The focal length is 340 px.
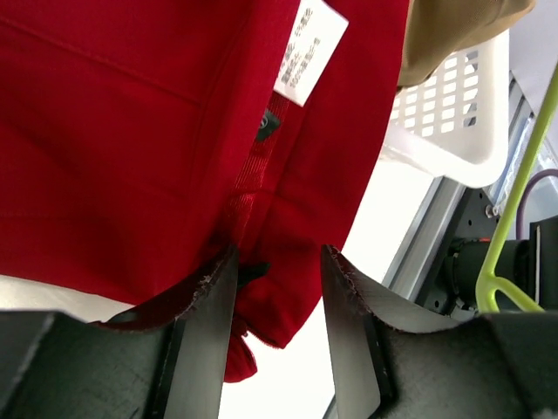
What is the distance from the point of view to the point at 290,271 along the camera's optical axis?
16.1cm

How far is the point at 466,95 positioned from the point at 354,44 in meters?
0.14

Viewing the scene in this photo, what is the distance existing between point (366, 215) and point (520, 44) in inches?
14.14

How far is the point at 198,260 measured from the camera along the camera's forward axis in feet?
0.47

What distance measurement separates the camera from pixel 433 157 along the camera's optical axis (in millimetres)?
179

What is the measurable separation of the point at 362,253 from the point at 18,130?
23.3cm

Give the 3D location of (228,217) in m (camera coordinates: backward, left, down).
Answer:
(-0.145, 0.022, 0.004)

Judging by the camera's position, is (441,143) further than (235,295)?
Yes

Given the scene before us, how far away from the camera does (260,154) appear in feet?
0.45

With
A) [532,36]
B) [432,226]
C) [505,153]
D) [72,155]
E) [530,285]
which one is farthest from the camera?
[532,36]

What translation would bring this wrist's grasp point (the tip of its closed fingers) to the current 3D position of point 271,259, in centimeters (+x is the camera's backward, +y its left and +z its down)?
(-1.1, 0.2, 0.7)

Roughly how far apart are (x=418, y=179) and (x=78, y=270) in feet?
0.96

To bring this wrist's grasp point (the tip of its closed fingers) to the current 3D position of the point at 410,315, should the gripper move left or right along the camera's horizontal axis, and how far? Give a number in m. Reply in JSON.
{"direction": "right", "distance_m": 0.031}

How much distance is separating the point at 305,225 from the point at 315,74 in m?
0.07

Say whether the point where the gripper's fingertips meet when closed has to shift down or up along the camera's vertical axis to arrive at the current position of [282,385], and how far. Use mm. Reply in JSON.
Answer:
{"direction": "down", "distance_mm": 102}

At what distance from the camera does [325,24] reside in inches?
4.26

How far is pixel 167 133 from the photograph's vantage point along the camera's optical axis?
0.14 meters

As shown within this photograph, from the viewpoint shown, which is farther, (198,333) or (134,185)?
(134,185)

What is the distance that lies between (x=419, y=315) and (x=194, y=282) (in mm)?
62

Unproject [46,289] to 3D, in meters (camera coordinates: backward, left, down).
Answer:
(-0.164, 0.113, 0.040)

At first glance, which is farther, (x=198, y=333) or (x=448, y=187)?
(x=448, y=187)

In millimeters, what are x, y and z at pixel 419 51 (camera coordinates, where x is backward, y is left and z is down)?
(-180, -75, -83)

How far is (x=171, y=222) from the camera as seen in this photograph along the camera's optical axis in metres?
0.15

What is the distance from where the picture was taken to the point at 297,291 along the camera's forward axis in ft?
0.53

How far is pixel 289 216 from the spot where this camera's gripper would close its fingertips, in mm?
15

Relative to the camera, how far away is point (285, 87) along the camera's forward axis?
0.373 ft

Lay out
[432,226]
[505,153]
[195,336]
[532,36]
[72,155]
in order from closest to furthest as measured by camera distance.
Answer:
1. [195,336]
2. [72,155]
3. [505,153]
4. [432,226]
5. [532,36]
